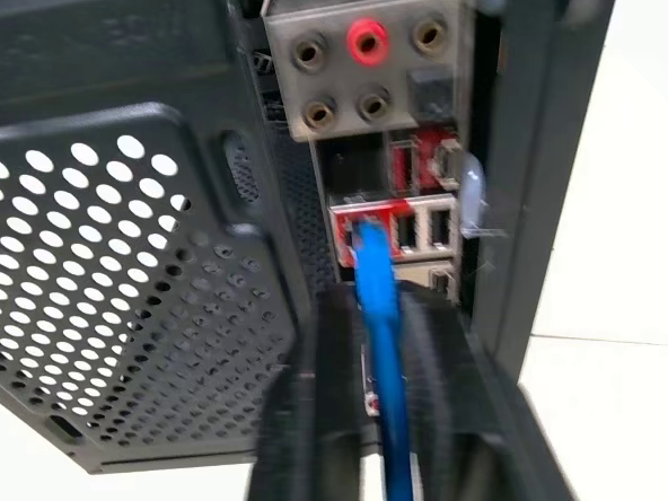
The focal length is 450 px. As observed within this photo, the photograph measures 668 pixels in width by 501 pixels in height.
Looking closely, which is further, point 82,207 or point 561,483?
point 82,207

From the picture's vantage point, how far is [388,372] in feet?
0.25

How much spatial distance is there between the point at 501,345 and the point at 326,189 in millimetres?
81

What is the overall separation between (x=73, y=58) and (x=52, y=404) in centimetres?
12.7

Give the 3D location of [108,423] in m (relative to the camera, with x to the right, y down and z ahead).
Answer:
(-0.085, 0.066, 0.166)

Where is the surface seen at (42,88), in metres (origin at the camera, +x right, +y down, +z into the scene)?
(-0.057, -0.032, 0.086)

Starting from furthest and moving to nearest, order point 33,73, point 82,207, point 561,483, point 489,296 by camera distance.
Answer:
point 489,296 → point 82,207 → point 33,73 → point 561,483

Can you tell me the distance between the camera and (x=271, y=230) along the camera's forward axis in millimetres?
112

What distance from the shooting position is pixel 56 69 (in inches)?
3.32

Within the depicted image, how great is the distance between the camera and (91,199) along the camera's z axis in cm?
10.3

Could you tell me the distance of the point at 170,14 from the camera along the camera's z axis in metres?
0.08

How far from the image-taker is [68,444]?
6.90 inches

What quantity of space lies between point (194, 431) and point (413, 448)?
13.6cm

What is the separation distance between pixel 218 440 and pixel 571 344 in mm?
171

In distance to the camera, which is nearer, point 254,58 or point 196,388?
point 254,58

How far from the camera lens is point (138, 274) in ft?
0.39

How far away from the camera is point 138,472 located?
196 mm

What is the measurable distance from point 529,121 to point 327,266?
0.06 metres

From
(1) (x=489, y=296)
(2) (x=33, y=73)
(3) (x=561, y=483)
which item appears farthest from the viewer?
(1) (x=489, y=296)

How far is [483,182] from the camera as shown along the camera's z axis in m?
0.11

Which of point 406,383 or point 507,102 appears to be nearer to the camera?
point 406,383

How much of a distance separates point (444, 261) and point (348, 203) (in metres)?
0.03

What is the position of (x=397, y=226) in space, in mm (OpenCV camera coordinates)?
(16, -6, 115)
